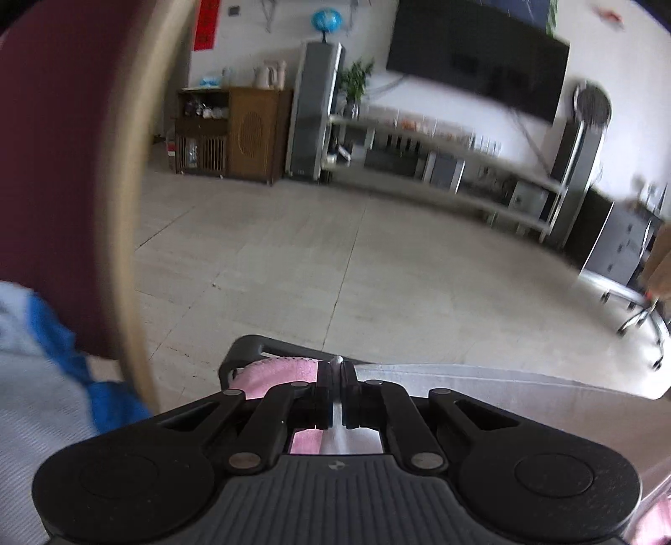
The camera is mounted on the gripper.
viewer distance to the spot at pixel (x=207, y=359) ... 0.78 metres.
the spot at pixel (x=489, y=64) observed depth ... 1.40 metres.
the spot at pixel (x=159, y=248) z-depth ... 1.18 metres.
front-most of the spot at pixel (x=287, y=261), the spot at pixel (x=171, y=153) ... The spot at pixel (x=287, y=261).
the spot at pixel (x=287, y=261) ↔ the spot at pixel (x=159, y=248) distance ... 0.58 metres.
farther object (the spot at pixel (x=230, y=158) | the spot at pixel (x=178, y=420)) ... The spot at pixel (x=230, y=158).
